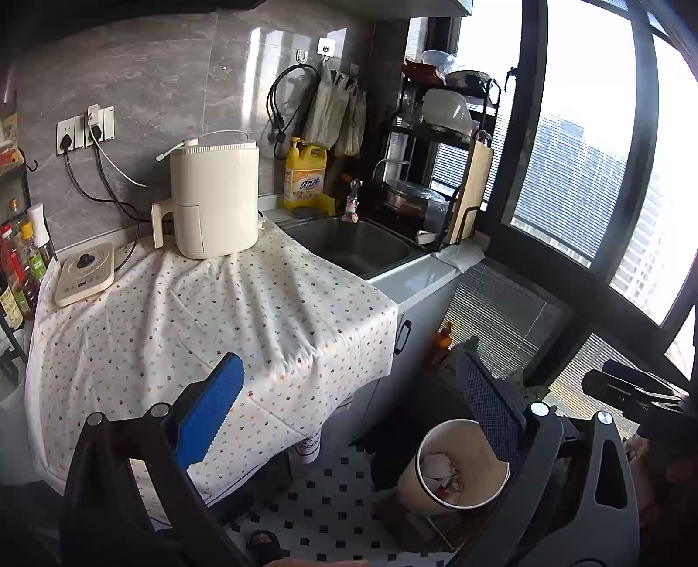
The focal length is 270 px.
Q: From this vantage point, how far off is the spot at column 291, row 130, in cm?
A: 76.6
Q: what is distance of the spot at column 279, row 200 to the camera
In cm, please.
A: 87.2
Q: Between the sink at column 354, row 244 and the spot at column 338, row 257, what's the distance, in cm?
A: 7.0
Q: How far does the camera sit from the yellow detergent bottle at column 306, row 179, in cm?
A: 82.5
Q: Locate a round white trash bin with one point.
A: column 452, row 489
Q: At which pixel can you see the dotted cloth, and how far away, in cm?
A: column 210, row 314, 41.6 centimetres
